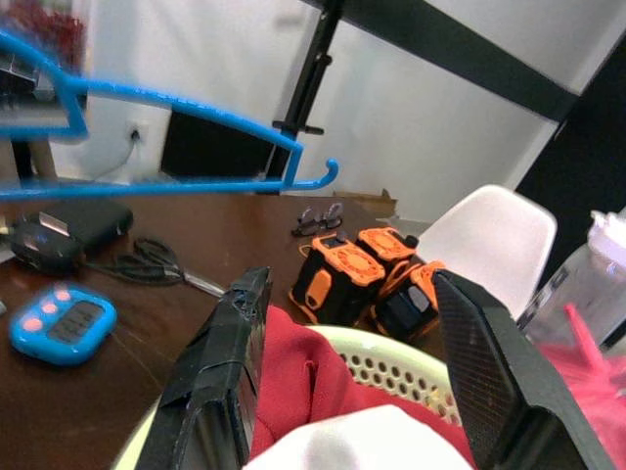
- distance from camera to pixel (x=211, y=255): 44 centimetres
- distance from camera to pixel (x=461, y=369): 9 centimetres
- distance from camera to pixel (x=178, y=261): 40 centimetres
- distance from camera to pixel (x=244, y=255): 47 centimetres
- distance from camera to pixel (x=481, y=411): 8 centimetres
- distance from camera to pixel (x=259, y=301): 9 centimetres
